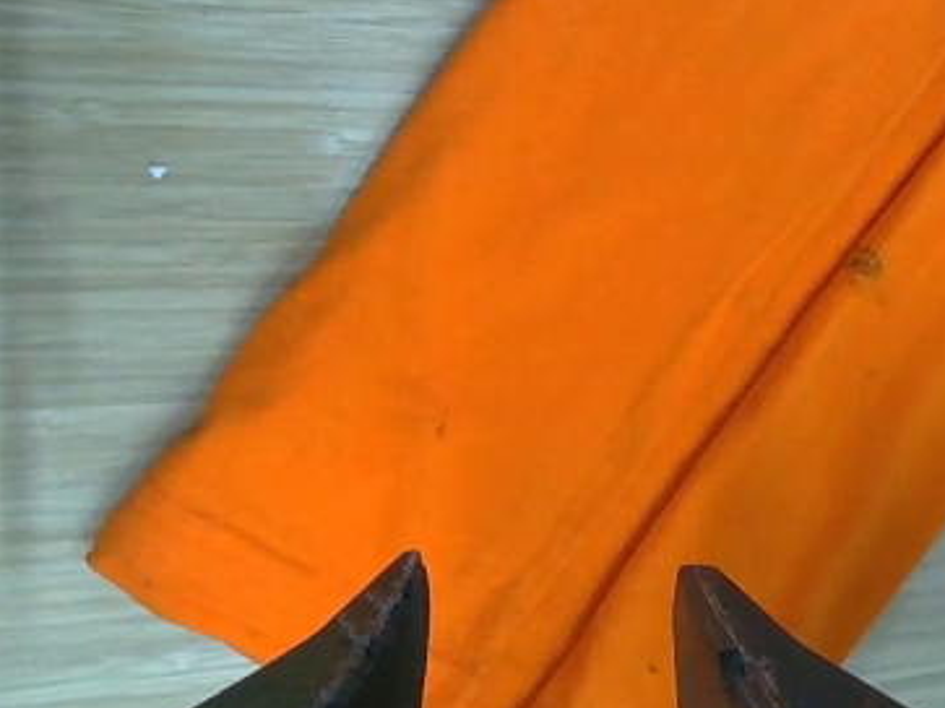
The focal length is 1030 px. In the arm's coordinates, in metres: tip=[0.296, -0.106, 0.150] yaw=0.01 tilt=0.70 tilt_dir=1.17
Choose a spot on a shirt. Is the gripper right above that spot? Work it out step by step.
Shirt: at (787, 240)
Spot straight below the gripper: (399, 402)
Offset right in the image ≈ 0.114 m
Offset up in the image ≈ 0.041 m
Image right, in the arm's axes = (cos(yaw), sin(yaw)) = (cos(0.01), sin(0.01)) = (1.000, 0.010)
Image up, in the arm's axes = (-sin(yaw), cos(yaw)) = (-0.010, 1.000)
Move = offset right × image right + offset up × image up = 0.114 × (1.000, 0.010) + 0.041 × (-0.010, 1.000) = (0.114, 0.042) m
New position = tip + move = (0.296, -0.106) + (0.114, 0.042) = (0.410, -0.064) m
Distance to move = √(0.114² + 0.042²) = 0.121 m
Lined up (within 0.02 m)? 0.121 ≥ 0.02, so no
